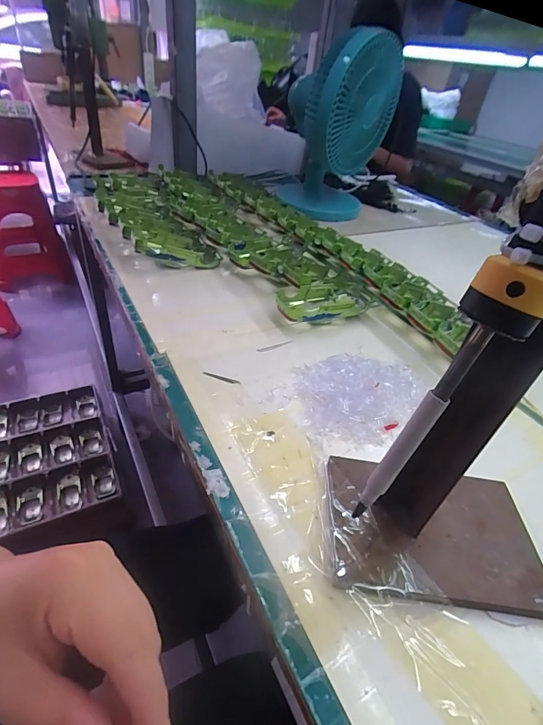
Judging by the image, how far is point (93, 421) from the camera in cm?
114.3

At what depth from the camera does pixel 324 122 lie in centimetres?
69.9

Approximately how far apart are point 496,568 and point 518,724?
0.080m

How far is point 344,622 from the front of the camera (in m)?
0.236

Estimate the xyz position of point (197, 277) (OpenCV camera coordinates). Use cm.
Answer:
(-11.0, -12.6, 56.6)

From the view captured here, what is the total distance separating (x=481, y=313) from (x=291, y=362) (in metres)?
0.289

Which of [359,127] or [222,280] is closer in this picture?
[222,280]

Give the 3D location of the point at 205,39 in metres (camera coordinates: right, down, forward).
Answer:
(-0.272, -1.326, 1.566)

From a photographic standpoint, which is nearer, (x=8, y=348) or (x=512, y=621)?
(x=512, y=621)

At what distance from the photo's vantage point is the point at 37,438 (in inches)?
42.63

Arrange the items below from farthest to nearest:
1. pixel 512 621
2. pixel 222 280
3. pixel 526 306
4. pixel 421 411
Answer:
pixel 222 280 → pixel 512 621 → pixel 421 411 → pixel 526 306

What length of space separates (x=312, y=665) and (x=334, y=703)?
0.064 ft

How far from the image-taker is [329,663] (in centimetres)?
21.9

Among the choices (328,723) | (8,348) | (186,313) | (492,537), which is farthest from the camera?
(8,348)

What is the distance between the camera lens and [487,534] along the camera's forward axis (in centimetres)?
28.0

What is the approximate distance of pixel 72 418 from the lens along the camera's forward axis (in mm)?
1185

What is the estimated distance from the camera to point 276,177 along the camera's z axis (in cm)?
95.2

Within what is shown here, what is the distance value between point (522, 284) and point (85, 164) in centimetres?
106.8

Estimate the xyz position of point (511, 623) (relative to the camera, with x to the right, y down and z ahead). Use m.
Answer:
(0.155, 0.168, 0.245)

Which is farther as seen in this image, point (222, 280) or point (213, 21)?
point (213, 21)

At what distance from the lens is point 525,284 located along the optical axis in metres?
0.128

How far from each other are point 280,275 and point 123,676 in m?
0.465

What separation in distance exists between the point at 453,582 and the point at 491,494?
0.088m
